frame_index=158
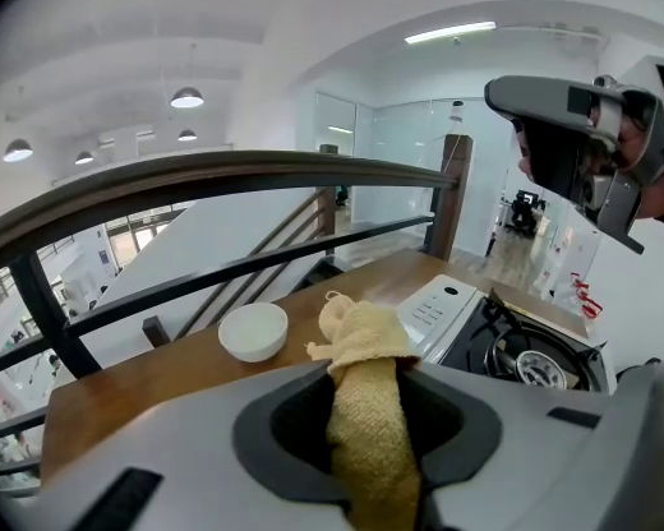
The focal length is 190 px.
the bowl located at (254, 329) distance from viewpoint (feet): 0.9
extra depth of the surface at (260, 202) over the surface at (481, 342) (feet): 5.4
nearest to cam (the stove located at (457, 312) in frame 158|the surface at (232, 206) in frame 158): stove located at (457, 312) in frame 158
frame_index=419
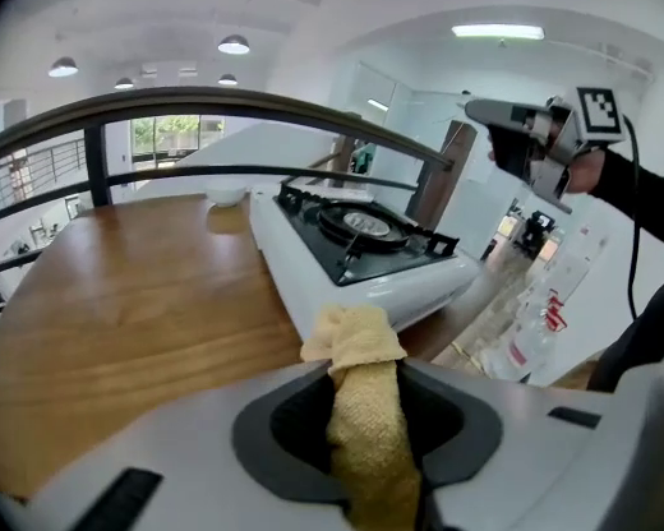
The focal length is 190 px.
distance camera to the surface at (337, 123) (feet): 1.9
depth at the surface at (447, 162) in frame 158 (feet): 3.2
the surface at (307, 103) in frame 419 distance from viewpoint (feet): 1.7
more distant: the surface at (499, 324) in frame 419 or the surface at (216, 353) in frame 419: surface at (499, 324) in frame 419
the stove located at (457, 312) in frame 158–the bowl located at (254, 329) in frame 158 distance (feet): 1.0
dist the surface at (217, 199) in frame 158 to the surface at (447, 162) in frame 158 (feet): 6.0
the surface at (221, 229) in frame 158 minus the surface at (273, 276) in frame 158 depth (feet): -1.4
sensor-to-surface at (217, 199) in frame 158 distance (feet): 5.2
